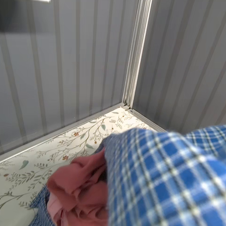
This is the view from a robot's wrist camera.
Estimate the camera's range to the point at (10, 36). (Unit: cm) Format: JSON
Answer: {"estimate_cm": 37.8}
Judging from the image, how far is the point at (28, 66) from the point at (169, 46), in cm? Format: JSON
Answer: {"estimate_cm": 43.5}
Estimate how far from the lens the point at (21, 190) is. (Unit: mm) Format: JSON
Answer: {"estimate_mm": 396}
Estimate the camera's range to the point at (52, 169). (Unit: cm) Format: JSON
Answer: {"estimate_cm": 43.8}
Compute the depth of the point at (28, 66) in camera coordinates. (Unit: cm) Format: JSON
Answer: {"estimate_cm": 42.6}
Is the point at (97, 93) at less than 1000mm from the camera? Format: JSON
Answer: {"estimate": true}
